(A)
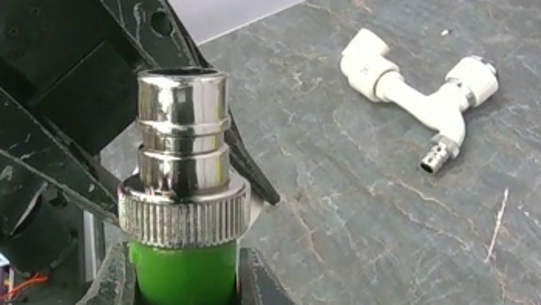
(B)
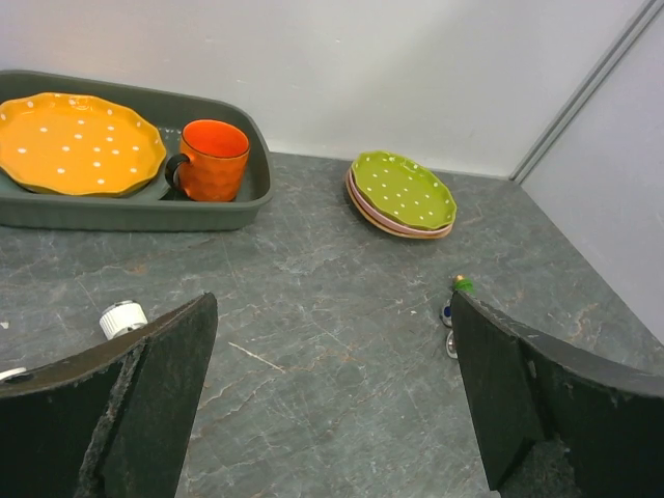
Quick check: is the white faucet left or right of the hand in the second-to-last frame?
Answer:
Right.
